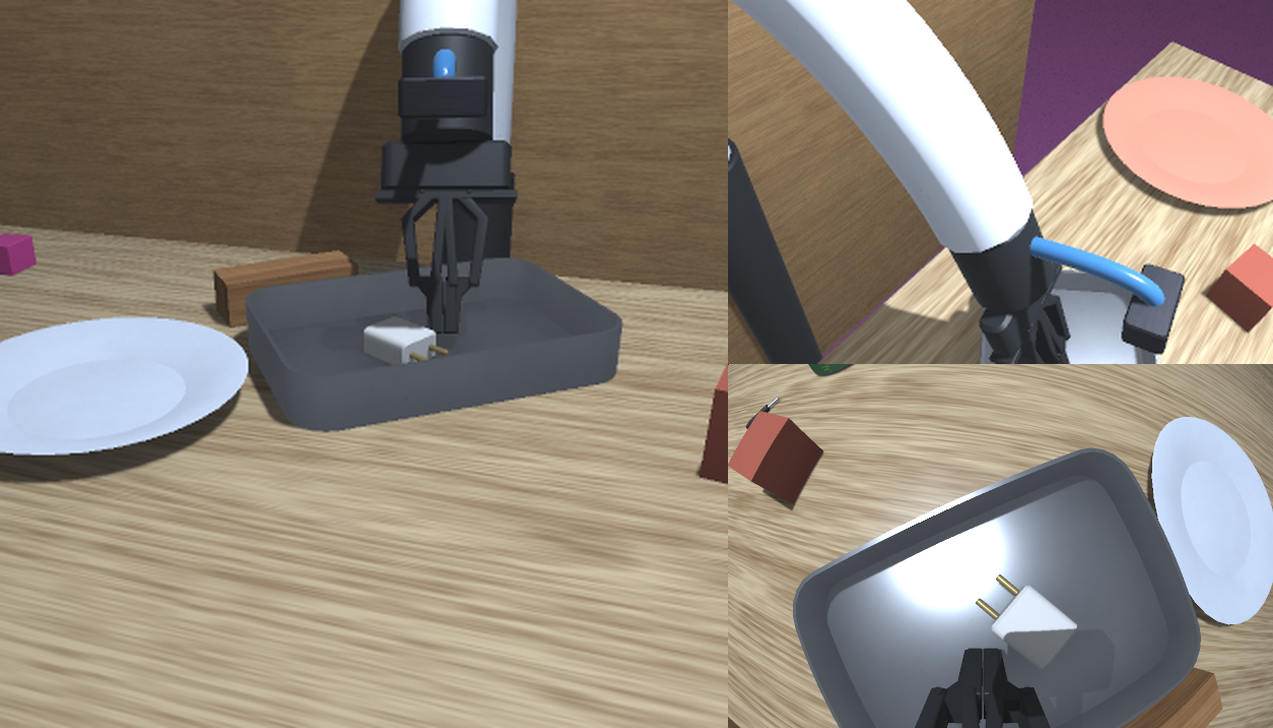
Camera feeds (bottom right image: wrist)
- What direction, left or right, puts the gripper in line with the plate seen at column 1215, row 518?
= right
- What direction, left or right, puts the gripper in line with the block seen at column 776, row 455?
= left
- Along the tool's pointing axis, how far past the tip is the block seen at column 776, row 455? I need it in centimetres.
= 3.2
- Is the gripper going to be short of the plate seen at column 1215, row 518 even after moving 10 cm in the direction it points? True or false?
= false
